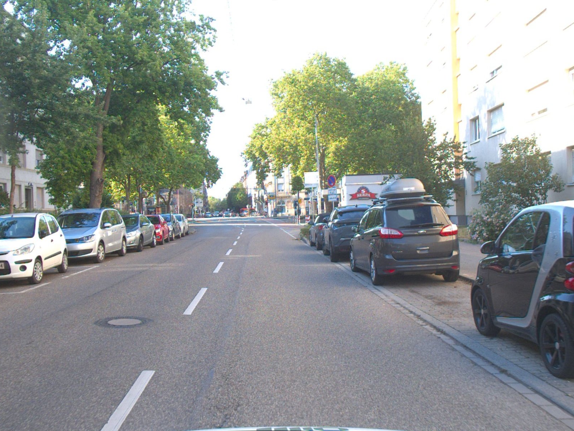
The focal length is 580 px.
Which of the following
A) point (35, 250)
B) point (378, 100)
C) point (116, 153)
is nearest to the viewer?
point (35, 250)

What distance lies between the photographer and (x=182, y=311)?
8.77 metres

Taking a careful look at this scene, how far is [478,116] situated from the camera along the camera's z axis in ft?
105

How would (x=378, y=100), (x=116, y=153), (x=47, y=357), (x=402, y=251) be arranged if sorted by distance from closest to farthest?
(x=47, y=357) < (x=402, y=251) < (x=116, y=153) < (x=378, y=100)

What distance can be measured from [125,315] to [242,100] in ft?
109

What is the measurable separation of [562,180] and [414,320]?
16.6 meters

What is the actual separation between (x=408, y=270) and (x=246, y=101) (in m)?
30.5

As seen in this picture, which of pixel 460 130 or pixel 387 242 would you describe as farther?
pixel 460 130

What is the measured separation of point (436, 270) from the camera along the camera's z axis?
39.1 ft

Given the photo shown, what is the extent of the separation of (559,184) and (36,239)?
17448 mm

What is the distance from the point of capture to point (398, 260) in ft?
38.2

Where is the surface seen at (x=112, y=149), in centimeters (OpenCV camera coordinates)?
(-1050, -380, 3457)

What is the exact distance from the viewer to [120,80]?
106ft

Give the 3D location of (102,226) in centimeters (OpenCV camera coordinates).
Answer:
(-599, 34, 1868)

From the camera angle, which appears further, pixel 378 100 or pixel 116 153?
pixel 378 100

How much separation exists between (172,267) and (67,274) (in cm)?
274

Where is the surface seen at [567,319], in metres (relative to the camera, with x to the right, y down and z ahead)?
(2.49, 0.88, 5.21)

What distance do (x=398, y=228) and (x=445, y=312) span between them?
10.0 feet

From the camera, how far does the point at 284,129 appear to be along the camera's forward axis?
64.0 metres

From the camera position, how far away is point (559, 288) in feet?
17.6

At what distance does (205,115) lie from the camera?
1327 inches

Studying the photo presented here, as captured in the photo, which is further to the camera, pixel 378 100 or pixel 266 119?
pixel 266 119

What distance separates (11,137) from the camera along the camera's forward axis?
24.7 meters
